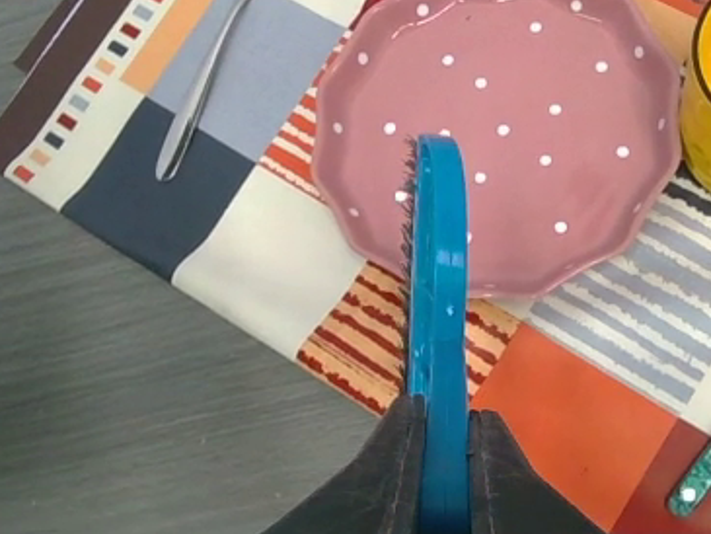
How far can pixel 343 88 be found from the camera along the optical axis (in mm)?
440

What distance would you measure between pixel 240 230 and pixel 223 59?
0.11m

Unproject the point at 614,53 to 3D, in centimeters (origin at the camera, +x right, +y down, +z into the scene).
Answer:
(14.0, -11.5, 40.5)

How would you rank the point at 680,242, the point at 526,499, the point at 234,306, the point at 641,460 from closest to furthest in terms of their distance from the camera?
the point at 526,499, the point at 641,460, the point at 680,242, the point at 234,306

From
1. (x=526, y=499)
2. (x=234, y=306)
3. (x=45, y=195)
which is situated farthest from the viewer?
(x=45, y=195)

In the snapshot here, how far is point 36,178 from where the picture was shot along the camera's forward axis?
0.50m

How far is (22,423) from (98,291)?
0.286 feet

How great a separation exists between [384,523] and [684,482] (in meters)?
0.30

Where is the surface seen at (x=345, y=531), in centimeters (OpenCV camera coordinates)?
(-0.1, 2.9, 8.4)

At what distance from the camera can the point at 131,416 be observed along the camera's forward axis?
1.449ft

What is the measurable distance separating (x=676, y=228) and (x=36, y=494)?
0.38 meters

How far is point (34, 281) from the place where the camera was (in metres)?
0.49

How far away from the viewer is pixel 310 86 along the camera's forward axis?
46.6cm

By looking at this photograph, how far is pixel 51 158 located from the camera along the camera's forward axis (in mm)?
506

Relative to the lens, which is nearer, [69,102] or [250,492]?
[250,492]

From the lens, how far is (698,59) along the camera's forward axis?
31.3 centimetres

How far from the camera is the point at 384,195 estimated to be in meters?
0.42

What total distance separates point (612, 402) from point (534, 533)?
0.30 meters

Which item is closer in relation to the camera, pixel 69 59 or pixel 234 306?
pixel 234 306

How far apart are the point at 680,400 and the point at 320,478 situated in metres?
0.19

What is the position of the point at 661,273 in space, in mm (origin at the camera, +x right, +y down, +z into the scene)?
(156, 3, 374)

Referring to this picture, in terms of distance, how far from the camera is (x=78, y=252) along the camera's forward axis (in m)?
0.48

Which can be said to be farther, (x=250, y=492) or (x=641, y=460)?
(x=250, y=492)
